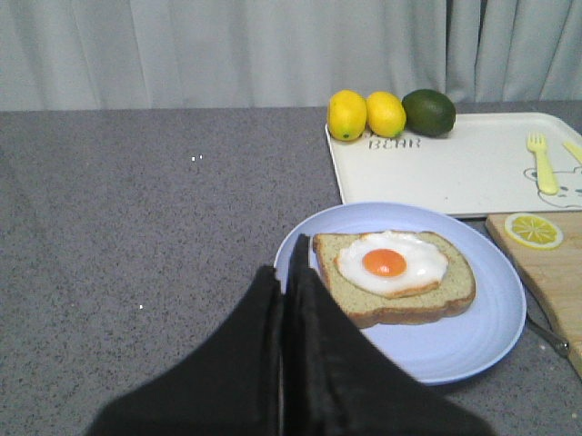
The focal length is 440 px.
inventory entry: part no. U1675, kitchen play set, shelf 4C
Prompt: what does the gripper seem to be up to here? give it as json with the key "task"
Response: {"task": "putting together or handling a plate of egg on bread"}

Prompt: distance camera the spot at pixel <290, 154>
Report lengths in centimeters. Use a full sentence.
Response: Seen from the camera, the spot at pixel <290, 154> lies at a depth of 66.2 cm.

Prompt: Determine the additional camera distance of the yellow fork at <544, 163> over the fried egg at <393, 265>. Report lengths in centimeters. Use a full sentence.
Response: Compared with the fried egg at <393, 265>, the yellow fork at <544, 163> is farther from the lens by 19.4 cm.

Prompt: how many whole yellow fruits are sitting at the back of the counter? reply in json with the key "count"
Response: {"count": 2}

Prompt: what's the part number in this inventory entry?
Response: the part number is U1675.

Prompt: How far away does the spot at pixel <267, 376> sit from the point where this was shot? Report lengths in centimeters. Use a full sentence.
Response: The camera sees the spot at pixel <267, 376> at a depth of 7.5 cm.

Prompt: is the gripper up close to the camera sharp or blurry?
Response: blurry and dark

